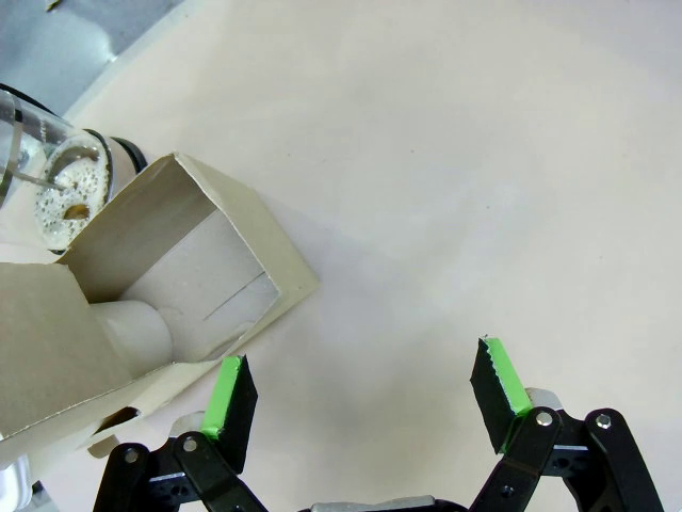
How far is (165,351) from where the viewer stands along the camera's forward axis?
9.97 inches

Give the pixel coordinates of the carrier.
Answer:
[256,229]

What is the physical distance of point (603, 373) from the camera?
214 millimetres

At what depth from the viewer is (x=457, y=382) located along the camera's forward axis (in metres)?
0.231

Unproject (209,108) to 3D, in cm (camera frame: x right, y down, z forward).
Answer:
(-9.9, -11.6, 26.6)

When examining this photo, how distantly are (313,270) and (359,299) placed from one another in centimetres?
3.5

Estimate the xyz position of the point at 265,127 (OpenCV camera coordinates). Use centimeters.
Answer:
(-5.3, -9.4, 25.8)

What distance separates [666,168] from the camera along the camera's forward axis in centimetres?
20.9

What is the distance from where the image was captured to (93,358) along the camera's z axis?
0.480 feet

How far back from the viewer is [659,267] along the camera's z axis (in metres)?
0.209

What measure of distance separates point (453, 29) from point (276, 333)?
250mm

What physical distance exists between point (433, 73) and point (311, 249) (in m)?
0.147

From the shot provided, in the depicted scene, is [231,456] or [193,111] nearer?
[231,456]

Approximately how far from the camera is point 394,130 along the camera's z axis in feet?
0.799

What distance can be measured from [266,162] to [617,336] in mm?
271

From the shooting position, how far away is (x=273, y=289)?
252mm

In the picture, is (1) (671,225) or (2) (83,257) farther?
(1) (671,225)
